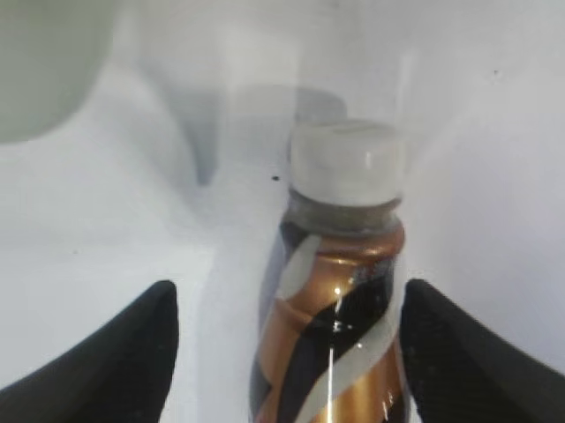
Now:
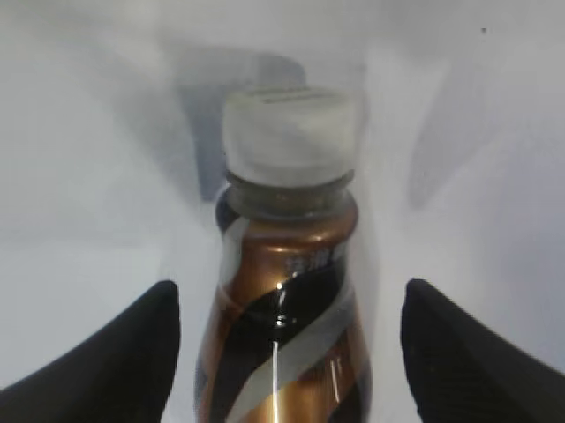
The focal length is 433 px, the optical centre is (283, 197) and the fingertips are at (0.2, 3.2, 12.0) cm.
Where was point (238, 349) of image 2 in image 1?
[304, 356]
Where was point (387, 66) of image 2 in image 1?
[416, 104]
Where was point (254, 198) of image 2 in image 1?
[321, 216]
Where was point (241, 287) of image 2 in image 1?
[309, 296]
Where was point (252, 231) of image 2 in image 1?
[321, 244]
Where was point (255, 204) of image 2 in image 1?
[322, 221]
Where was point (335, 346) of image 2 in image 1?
[384, 353]
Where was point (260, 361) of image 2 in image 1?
[324, 367]
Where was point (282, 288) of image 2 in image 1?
[339, 296]
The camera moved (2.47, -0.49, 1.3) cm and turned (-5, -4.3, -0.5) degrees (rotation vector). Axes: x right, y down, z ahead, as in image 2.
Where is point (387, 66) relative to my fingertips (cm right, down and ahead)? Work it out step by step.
Match in image 1: (416, 104)
Lens distortion: small
With the camera's turn undone = (416, 104) rotated by (5, 4.3, 0.5) degrees = (457, 62)
Disparity in x = 457 - 387 = 70 px
Pixels from centre = 457 - 283 = 174 px
Depth = (focal length * move right - pixels from centre * move ahead) / disparity = (433 * 2.47 - 174 * 1.3) / 70 = (1069.51 - 226.2) / 70 = 843.31 / 70 = 12.0 cm
Right of the camera = (x - centre x) * depth / focal length = (387 - 283) * 12.0 / 433 = 2.9 cm
Down from the camera = (y - centre y) * depth / focal length = (66 - 197) * 12.0 / 433 = -3.6 cm
Offset = (right, down, depth) - fingertips = (2.9, -3.6, 12.0) - (0.2, 3.2, 12.0) = (2.7, -6.8, 0.0) cm
Between the fingers? no
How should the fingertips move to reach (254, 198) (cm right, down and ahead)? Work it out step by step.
Match in image 1: (321, 216)
Lens distortion: small
With the camera's turn undone = (321, 216) rotated by (5, 4.3, 0.5) degrees = (354, 179)
Disparity in x = 354 - 254 = 100 px
Pixels from centre = 354 - 283 = 71 px
Depth = (focal length * move right - pixels from centre * move ahead) / disparity = (433 * 2.47 - 71 * 1.3) / 100 = (1069.51 - 92.3) / 100 = 977.21 / 100 = 9.8 cm
Right of the camera = (x - centre x) * depth / focal length = (254 - 283) * 9.8 / 433 = -0.7 cm
Down from the camera = (y - centre y) * depth / focal length = (198 - 197) * 9.8 / 433 = 0.0 cm
Offset = (right, down, depth) - fingertips = (-0.7, 0.0, 9.8) - (0.2, 3.2, 12.0) = (-0.9, -3.2, -2.2) cm
Between the fingers? no
